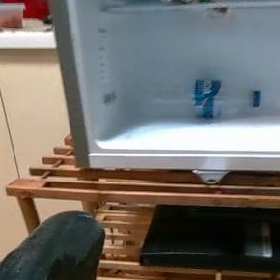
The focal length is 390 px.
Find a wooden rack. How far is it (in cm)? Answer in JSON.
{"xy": [211, 198], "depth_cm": 53.2}
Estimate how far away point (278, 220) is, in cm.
74.7
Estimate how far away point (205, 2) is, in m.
0.584
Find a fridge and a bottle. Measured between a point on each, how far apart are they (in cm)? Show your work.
Fridge: at (211, 67), depth: about 69.5 cm
Bottle: at (206, 98), depth: about 67.9 cm
Difference across the image: about 6.2 cm
Depth difference = 69.5 - 67.9 = 1.6 cm
Distance = sqrt(difference across the image^2 + depth difference^2) = sqrt(6.2^2 + 1.6^2) = 6.4 cm
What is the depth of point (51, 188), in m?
0.555
